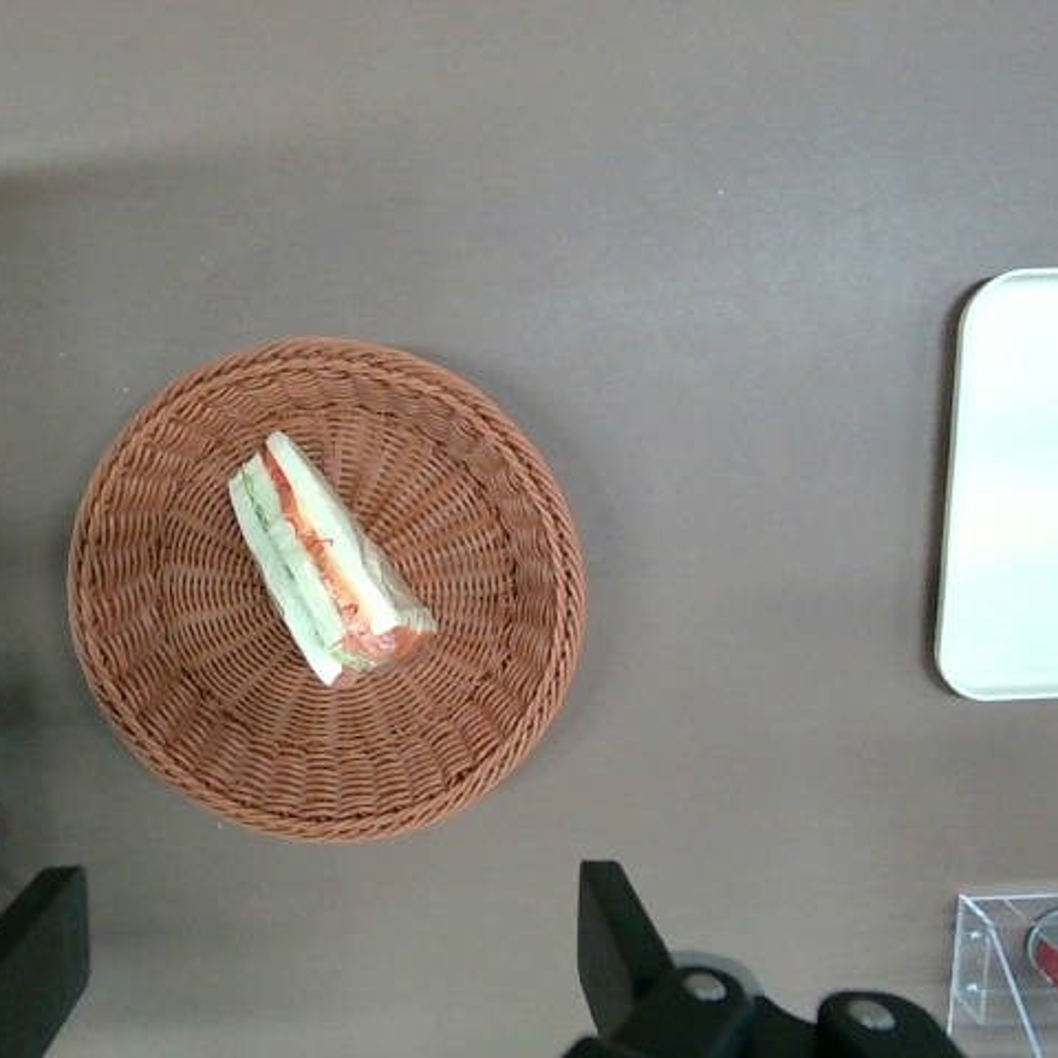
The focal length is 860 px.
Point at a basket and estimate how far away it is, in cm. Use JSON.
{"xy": [162, 662], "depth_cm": 52.2}
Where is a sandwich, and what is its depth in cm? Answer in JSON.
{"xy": [325, 560], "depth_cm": 43.3}
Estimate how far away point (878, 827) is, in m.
0.57
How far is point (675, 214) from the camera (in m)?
0.50
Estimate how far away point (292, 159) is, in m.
0.49
